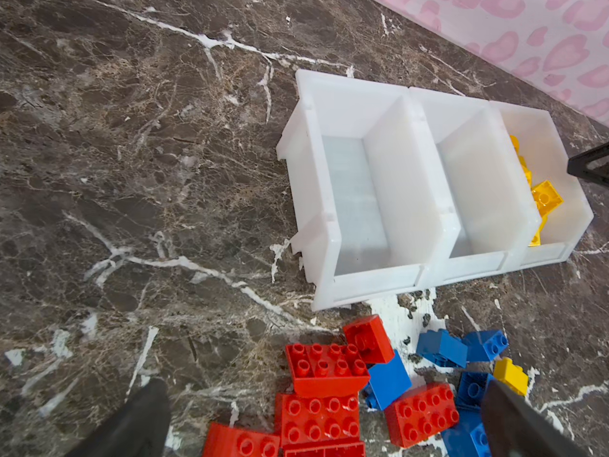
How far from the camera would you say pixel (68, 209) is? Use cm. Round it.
25 centimetres
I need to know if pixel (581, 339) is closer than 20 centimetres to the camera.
no
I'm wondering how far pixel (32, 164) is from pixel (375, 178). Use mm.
297 millimetres
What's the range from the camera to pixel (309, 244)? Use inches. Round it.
11 inches
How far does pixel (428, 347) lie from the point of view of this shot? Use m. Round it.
0.31 metres
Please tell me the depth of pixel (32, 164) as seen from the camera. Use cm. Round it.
25 centimetres
